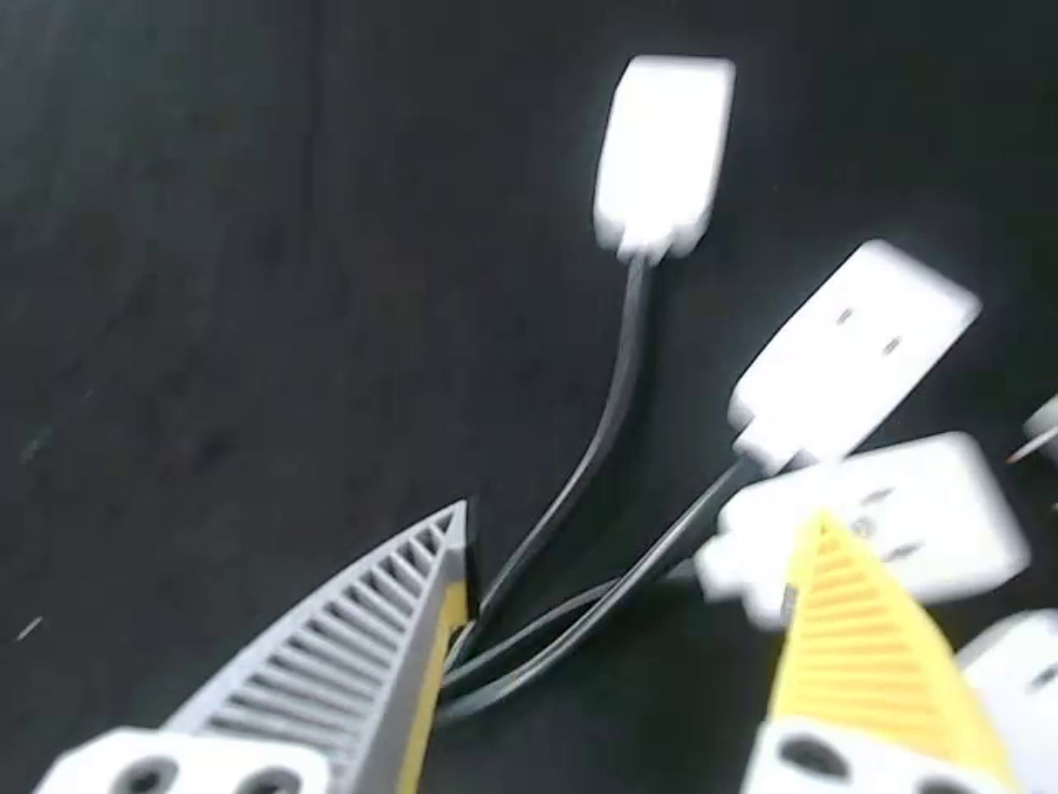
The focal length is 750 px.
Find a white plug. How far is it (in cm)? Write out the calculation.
Location: (843, 363)
Edges: (794, 316), (893, 408)
Size in the image = √((893 - 794)² + (408 - 316)²) = 135 px
Physical size ≈ 3.0 cm
Distance = focal length × physical size / size in the image = 750 × 3.0 / 135 = 16.7 cm
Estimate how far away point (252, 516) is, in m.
0.197
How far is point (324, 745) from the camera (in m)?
0.079
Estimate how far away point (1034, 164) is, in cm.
21.0
